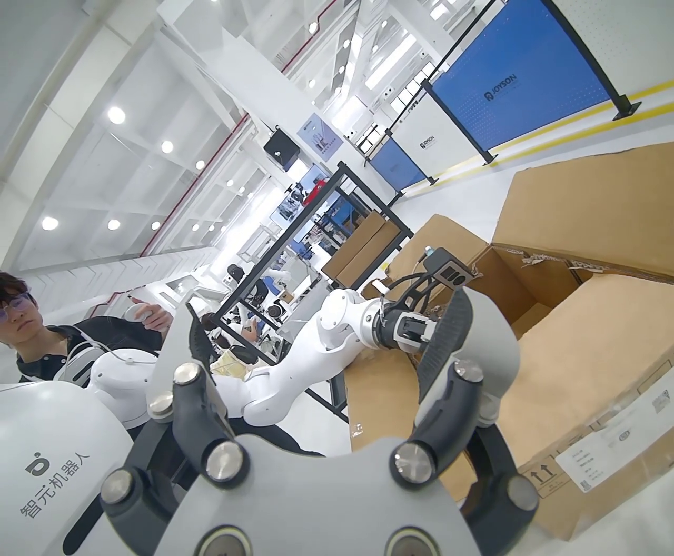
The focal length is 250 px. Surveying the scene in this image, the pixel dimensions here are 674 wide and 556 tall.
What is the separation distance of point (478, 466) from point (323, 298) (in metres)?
0.91

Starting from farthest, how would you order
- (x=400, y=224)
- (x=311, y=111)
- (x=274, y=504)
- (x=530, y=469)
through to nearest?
1. (x=311, y=111)
2. (x=400, y=224)
3. (x=530, y=469)
4. (x=274, y=504)

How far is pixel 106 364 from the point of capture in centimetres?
43.3

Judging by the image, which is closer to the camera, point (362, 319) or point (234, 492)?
point (234, 492)

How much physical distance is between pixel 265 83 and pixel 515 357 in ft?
14.45

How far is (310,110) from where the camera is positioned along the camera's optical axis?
3482 mm

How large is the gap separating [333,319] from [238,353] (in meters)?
1.59

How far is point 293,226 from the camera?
0.90 meters

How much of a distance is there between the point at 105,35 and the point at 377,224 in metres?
4.49

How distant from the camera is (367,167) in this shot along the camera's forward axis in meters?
3.62

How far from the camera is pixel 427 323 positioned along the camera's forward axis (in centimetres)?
30.1

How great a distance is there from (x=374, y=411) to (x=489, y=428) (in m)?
0.32

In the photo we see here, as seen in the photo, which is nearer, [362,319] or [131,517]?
[131,517]

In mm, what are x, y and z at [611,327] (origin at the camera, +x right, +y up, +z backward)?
(261, -47, -220)

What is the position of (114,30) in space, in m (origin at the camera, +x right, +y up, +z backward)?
(-2.702, 3.092, -2.779)

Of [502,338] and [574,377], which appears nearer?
[502,338]

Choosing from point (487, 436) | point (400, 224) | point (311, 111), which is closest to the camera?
point (487, 436)

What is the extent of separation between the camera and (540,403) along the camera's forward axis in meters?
0.23

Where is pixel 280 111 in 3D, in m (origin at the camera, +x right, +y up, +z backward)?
(-0.713, 2.311, -3.481)

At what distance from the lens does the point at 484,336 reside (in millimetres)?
79

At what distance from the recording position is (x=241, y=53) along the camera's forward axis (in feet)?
10.89

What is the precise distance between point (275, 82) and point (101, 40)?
2.18 m

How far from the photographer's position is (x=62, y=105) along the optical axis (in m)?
2.69
